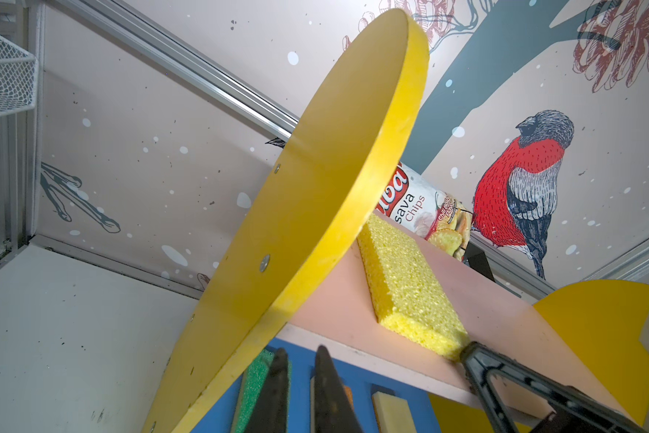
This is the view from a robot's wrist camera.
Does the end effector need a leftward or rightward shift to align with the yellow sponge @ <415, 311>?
right
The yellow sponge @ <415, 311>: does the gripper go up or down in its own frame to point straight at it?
down
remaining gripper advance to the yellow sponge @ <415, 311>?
5.4 centimetres
